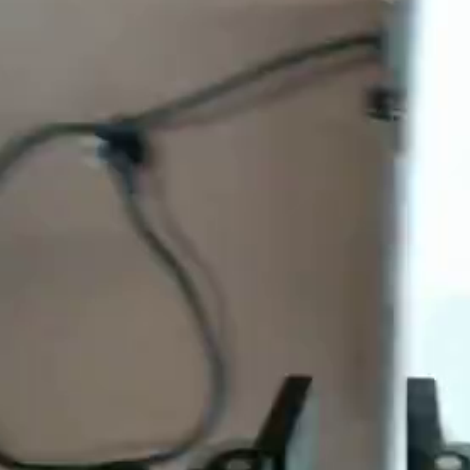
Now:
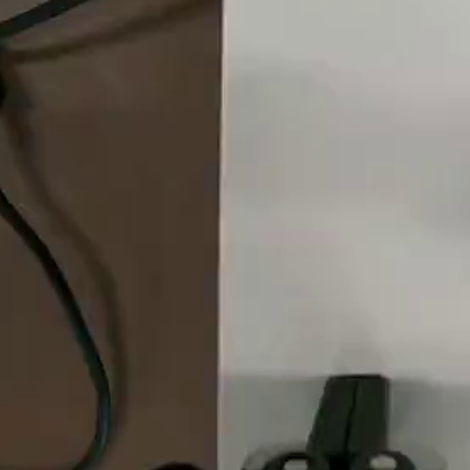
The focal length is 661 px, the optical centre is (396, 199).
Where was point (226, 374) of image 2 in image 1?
[407, 335]
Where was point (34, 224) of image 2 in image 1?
[167, 252]
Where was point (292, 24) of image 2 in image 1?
[449, 154]
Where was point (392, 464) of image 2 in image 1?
on the gripper
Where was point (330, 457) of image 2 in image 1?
on the gripper
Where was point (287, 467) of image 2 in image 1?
on the gripper
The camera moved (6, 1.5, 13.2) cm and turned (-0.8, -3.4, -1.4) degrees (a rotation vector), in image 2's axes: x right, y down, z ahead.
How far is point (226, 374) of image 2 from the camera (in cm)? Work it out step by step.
Match in image 1: (407, 335)
Lens distortion: small
Corrected for the turn = (407, 335) rotated by (0.8, 3.4, 1.4) degrees = (443, 326)
Disparity in x = 443 - 226 = 217 px
Pixels from centre = 443 - 396 = 47 px
Depth = (focal length * move right - pixels from centre * move ahead) / disparity = (661 * 6 - 47 * 13.2) / 217 = (3966 - 620.4) / 217 = 3345.6 / 217 = 15.4 cm
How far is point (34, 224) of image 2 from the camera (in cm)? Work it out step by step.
Match in image 1: (167, 252)
Lens distortion: small
Corrected for the turn = (167, 252) rotated by (0.8, 3.4, 1.4) degrees = (209, 237)
Disparity in x = 209 - 34 = 175 px
Pixels from centre = 209 - 396 = -187 px
Depth = (focal length * move right - pixels from centre * move ahead) / disparity = (661 * 6 - (-187) * 13.2) / 175 = (3966 - (-2468.4)) / 175 = 6434.4 / 175 = 36.8 cm
